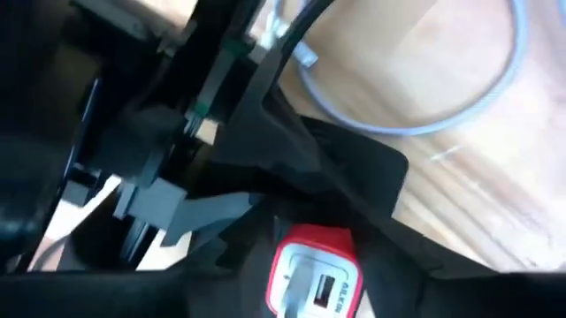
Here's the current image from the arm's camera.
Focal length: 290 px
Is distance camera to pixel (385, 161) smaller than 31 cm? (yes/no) Yes
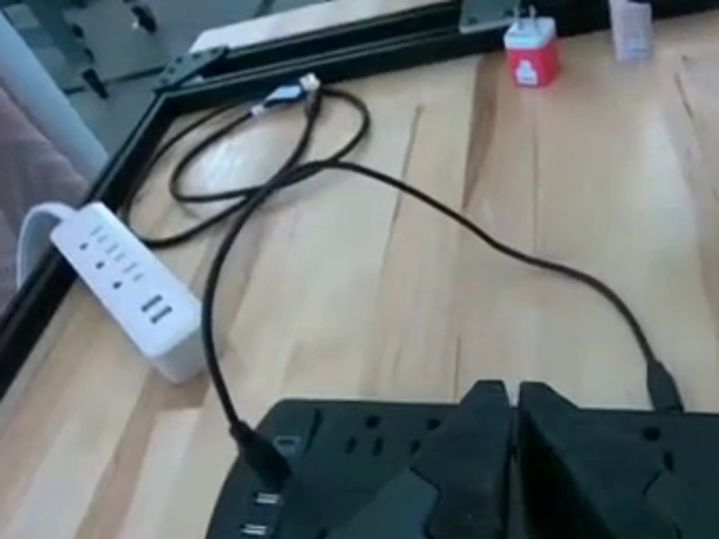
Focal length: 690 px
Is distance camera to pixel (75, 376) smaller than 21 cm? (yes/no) No
